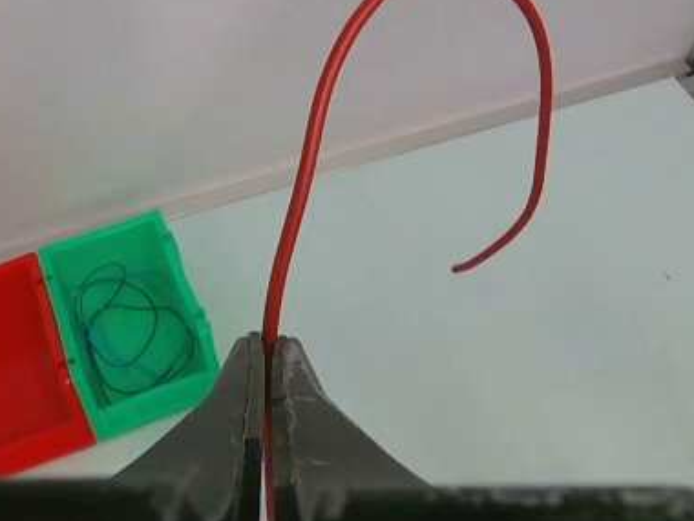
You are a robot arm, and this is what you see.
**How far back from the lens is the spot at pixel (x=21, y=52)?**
55.8cm.

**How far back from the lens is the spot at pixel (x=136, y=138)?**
68.8cm.

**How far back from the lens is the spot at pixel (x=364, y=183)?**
79.6cm.

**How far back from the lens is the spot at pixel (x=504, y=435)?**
65.4cm.

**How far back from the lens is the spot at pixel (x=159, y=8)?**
57.8cm.

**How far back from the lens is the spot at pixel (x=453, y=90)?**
81.5cm.

